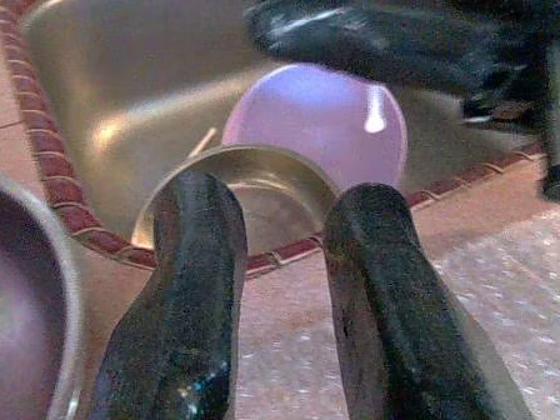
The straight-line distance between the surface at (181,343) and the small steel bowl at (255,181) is 33.6 centimeters.
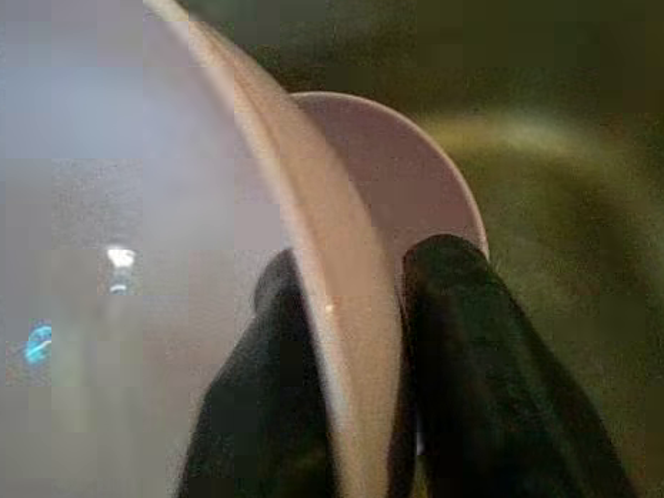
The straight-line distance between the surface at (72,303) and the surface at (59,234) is 1.8 centimeters.
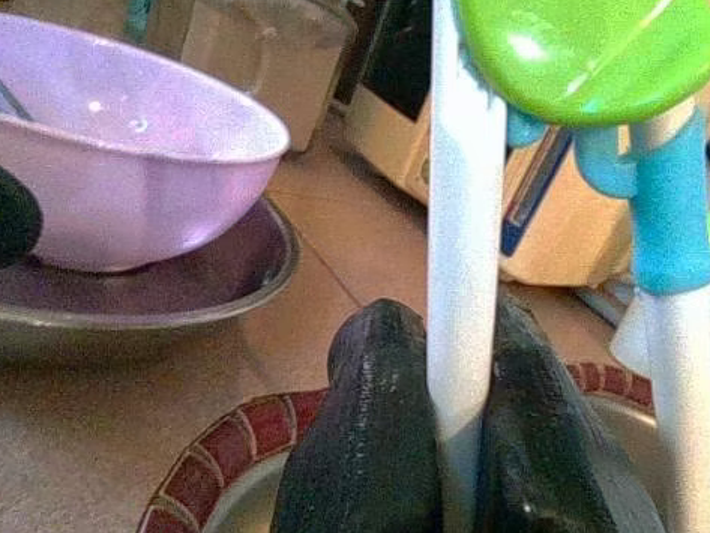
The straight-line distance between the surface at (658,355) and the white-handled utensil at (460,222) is 4.0 centimeters.
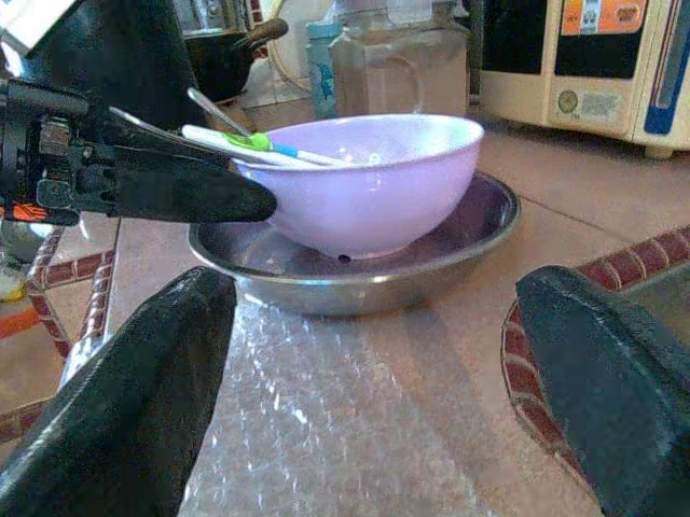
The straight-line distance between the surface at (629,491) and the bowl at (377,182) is 15.1 centimeters.
